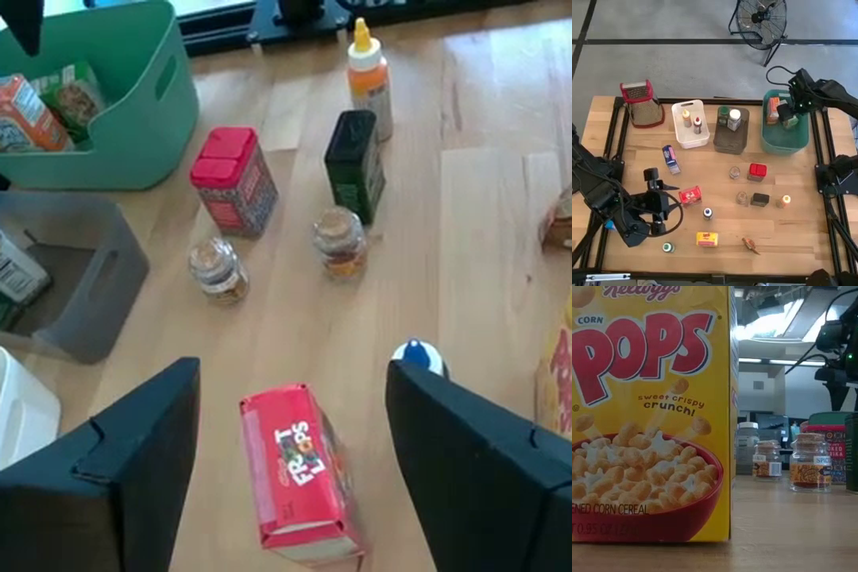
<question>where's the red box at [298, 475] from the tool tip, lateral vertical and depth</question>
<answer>1.4 centimetres right; 10.8 centimetres down; 10.0 centimetres forward</answer>
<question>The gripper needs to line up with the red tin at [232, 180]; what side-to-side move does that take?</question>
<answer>2.1 centimetres left</answer>
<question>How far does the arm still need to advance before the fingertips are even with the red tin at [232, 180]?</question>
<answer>33.8 centimetres</answer>
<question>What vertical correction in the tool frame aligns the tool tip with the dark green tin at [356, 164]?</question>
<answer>1.2 centimetres up</answer>
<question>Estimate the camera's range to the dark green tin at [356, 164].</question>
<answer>39.6 centimetres</answer>
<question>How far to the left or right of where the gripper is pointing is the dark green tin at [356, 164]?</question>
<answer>7.5 centimetres right</answer>
